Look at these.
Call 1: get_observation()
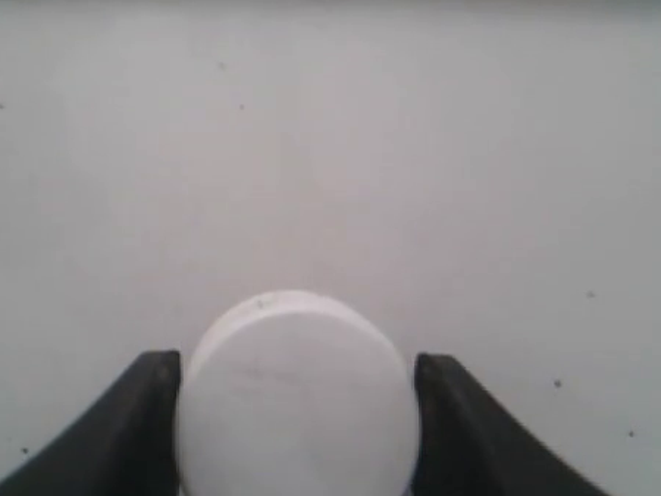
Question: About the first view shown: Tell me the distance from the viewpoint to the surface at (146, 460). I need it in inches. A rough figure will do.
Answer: 4

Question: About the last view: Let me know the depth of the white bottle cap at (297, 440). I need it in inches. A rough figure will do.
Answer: 4

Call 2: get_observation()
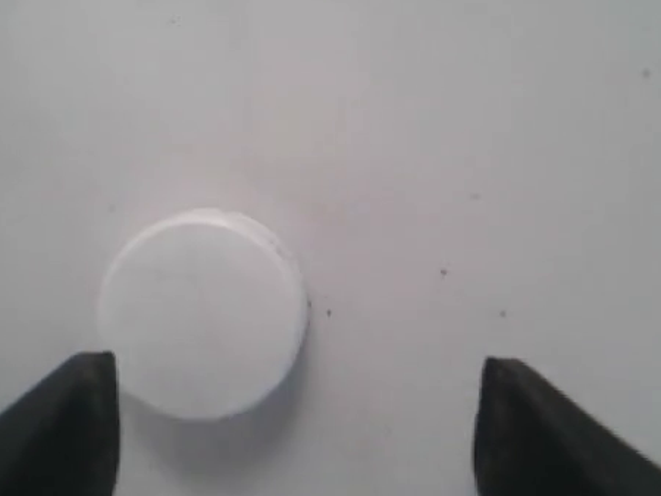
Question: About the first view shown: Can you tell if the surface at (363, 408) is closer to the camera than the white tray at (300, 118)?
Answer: yep

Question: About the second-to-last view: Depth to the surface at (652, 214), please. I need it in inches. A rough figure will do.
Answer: 5

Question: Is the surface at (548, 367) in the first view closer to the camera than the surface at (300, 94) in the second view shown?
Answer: yep

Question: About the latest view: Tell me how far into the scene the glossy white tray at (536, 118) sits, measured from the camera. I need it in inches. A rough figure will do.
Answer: 6

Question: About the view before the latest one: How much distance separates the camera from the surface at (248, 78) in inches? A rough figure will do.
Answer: 6

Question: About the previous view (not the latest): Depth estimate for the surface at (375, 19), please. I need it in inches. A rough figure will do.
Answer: 5

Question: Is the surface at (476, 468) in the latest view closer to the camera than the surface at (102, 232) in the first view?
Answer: yep

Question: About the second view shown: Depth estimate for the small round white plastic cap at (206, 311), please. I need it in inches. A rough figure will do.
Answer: 6

